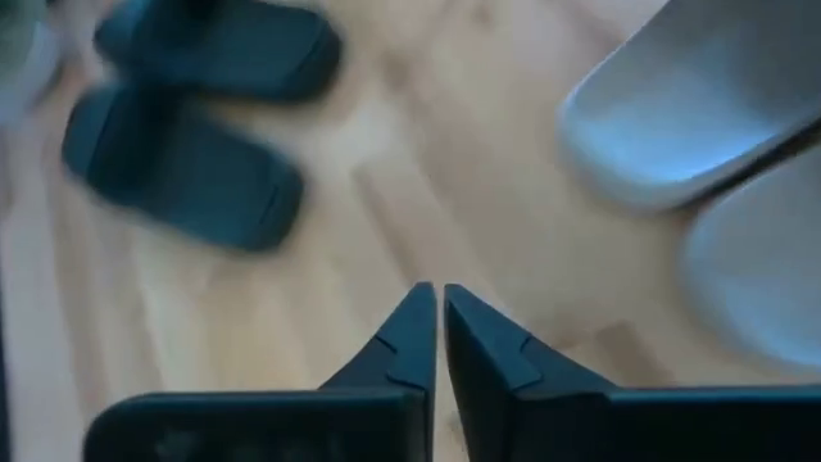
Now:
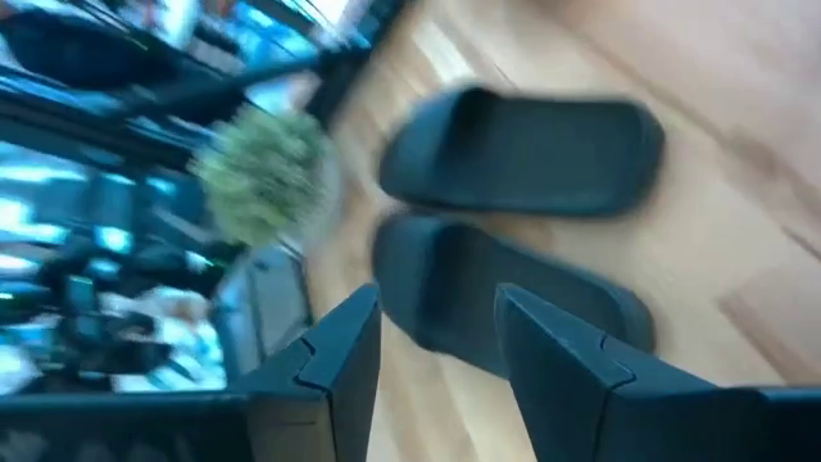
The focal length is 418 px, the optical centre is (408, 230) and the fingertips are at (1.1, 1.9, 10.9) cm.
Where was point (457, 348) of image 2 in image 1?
[147, 205]
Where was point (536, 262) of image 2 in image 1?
[225, 134]
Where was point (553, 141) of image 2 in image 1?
[258, 34]
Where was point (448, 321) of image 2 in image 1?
[145, 186]
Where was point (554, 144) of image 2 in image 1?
[258, 36]
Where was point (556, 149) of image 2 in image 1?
[258, 40]
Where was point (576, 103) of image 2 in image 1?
[281, 6]
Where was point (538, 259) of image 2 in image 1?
[229, 129]
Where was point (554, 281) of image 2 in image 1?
[237, 147]
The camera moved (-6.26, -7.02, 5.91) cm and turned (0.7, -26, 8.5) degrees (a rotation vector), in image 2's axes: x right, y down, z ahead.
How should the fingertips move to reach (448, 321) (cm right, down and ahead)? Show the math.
Match in image 1: (145, 186)
Lens distortion: small
Without the rotation = (145, 186) rotated by (-0.7, 26, -8.5) degrees = (360, 218)
Shift in y = 218 - 321 = -103 px
Pixels from centre = 218 - 230 = -12 px
Depth = (focal length · move down - pixels from centre · move ahead) / shift = (418 · (-7.02) - (-12) · 5.91) / (-103) = (-2934.36 - (-70.92)) / (-103) = -2863.44 / (-103) = 27.8 cm
Right of the camera = (x - centre x) · depth / focal length = (448 - 408) · 27.8 / 418 = 2.7 cm
Down from the camera = (y - centre y) · depth / focal length = (321 - 230) · 27.8 / 418 = 6.1 cm
From the fingertips = (right, down, depth) - fingertips = (2.7, 6.1, 27.8) - (1.1, 1.9, 10.9) = (1.6, 4.2, 16.9) cm
Between the fingers? no
